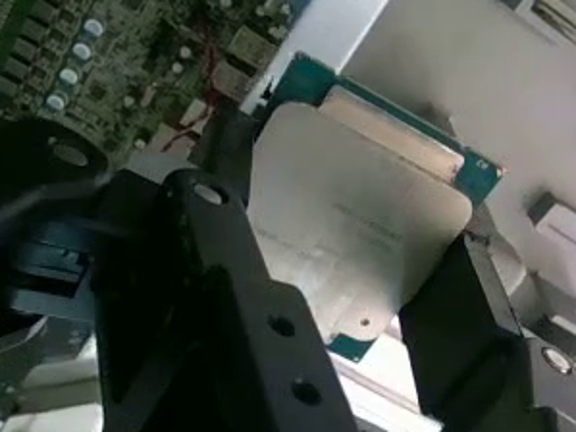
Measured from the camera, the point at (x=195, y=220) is 10.2 cm away.
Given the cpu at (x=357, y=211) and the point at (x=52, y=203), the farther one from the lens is the cpu at (x=357, y=211).
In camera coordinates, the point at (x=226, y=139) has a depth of 13.4 cm.
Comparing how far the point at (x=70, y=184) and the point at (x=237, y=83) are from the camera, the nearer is the point at (x=70, y=184).
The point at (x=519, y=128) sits 37.9 cm from the camera.
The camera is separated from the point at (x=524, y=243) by 40.8 cm.
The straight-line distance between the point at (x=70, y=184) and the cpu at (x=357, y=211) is 5.9 cm.
